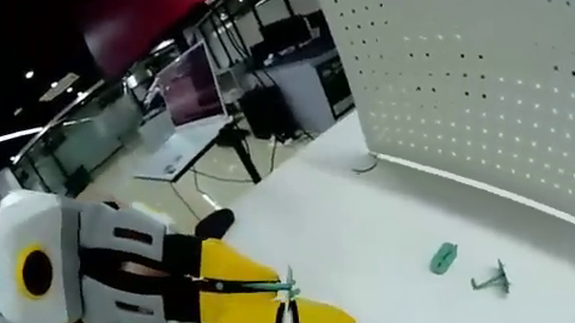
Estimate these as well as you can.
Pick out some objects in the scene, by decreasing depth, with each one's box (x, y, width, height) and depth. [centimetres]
computer monitor: [305, 11, 29, 33], 338.6 cm
computer monitor: [261, 16, 51, 38], 257.7 cm
computer monitor: [152, 42, 74, 84], 72.4 cm

